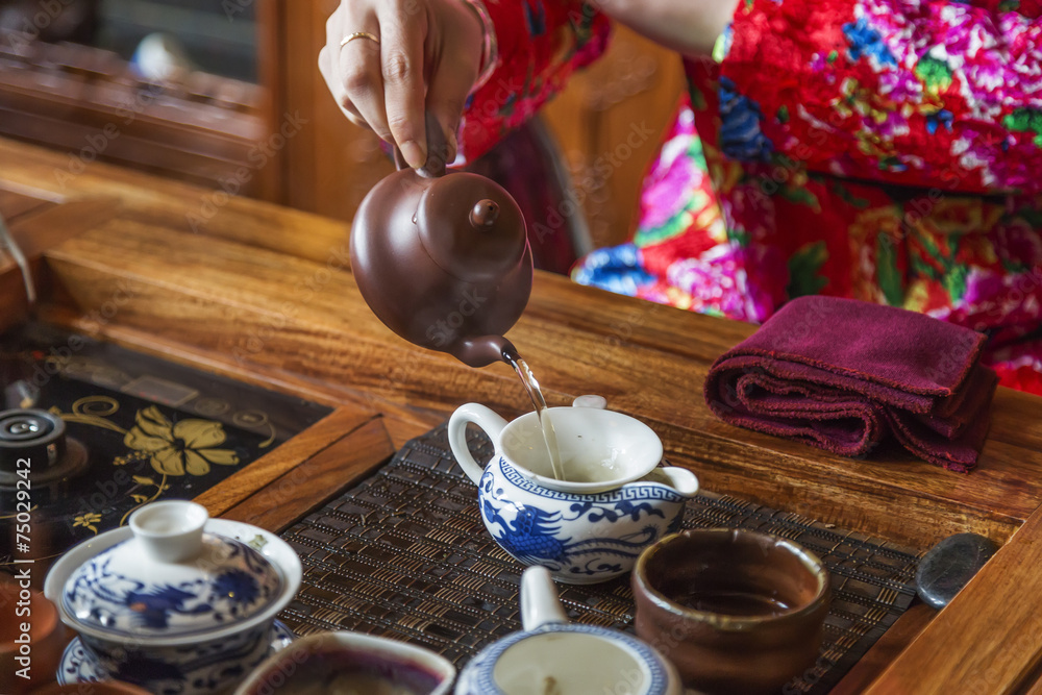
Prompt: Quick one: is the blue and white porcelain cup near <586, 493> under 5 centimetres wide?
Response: No.

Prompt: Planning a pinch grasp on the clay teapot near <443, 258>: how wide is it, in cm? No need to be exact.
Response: Best guess: 9 centimetres.

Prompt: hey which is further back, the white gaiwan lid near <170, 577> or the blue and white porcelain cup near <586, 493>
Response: The blue and white porcelain cup lies farther out.

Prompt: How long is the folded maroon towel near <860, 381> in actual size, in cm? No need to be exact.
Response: Somewhere around 15 centimetres.

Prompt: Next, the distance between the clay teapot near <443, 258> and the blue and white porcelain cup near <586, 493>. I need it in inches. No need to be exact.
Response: roughly 5 inches

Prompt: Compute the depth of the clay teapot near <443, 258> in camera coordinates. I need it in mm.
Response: Depth: 819 millimetres.

